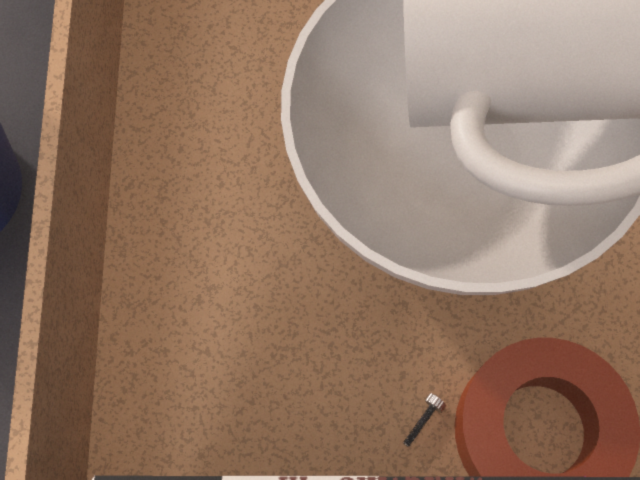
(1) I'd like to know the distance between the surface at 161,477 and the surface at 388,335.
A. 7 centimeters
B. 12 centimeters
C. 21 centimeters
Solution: B.
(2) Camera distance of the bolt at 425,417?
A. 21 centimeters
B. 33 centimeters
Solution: B.
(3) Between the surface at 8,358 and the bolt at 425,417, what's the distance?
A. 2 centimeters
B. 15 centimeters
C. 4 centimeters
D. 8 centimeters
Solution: B.
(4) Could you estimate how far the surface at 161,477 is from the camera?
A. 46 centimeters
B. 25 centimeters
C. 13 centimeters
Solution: B.
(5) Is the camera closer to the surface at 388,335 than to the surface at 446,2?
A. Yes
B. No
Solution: B.
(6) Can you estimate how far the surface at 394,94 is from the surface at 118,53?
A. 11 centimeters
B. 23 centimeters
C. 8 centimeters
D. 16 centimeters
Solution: A.
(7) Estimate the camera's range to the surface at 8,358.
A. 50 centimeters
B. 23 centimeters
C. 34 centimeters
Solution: C.
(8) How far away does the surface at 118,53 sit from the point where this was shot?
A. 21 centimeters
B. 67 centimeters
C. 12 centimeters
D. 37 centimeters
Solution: D.
